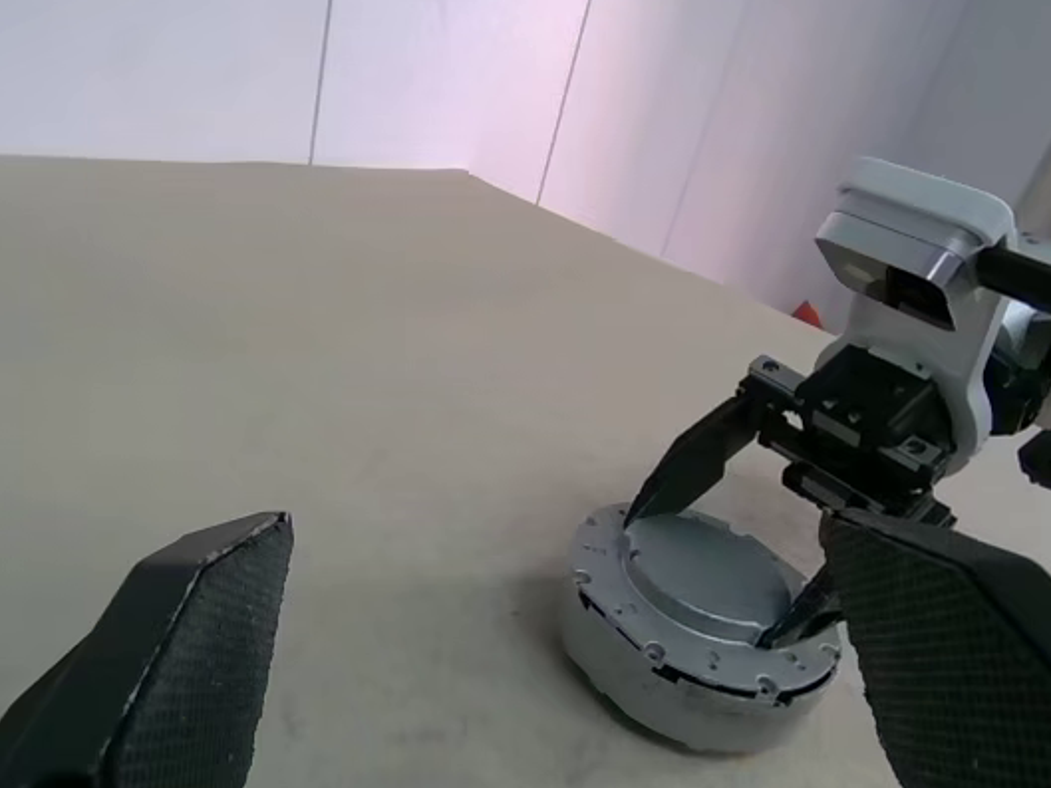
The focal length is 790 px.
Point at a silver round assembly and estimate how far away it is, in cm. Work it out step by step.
Location: (674, 600)
Endpoints: (572, 568), (821, 693)
Size in pixels = √((821 - 572)² + (693 - 568)²) = 279 px
True size ≈ 8.5 cm
Distance from the camera = focal length · true size / size in pixels = 790 · 8.5 / 279 = 24.1 cm
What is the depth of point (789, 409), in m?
0.283
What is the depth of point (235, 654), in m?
0.082
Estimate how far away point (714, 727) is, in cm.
24.1
